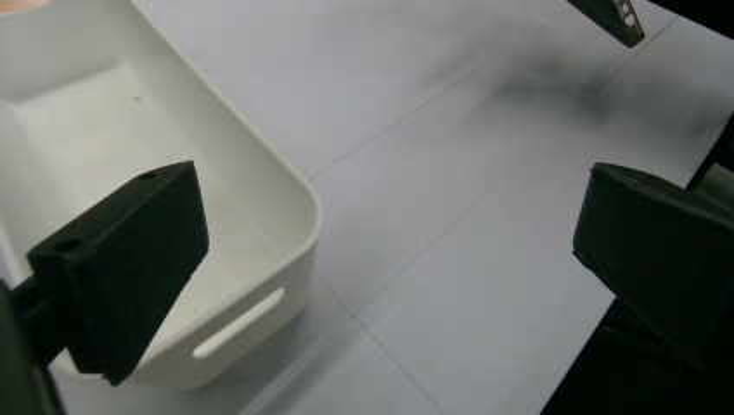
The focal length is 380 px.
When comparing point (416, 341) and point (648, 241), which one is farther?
point (416, 341)

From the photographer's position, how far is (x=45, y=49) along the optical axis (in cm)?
26.7

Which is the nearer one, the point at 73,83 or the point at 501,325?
the point at 501,325

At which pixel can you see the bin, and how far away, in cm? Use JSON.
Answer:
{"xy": [284, 225], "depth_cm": 20.1}

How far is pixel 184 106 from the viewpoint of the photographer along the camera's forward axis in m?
0.234

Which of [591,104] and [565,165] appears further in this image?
[591,104]

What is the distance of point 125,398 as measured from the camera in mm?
186

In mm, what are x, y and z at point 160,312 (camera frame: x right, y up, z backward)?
(-40, -20, -72)

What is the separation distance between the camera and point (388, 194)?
0.269m

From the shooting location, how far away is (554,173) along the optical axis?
29.9 centimetres

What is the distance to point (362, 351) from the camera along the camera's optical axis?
21.1 cm

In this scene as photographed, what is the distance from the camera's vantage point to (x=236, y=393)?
19.3 centimetres

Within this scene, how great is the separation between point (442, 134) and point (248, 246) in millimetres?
176

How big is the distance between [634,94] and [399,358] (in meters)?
0.353

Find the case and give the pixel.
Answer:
[611, 14]

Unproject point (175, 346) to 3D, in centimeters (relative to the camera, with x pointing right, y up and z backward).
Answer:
(-6.2, -4.5, -12.1)

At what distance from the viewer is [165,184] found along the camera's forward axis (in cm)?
7.4

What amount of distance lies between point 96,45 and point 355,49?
0.686 ft

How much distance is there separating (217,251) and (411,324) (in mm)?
125
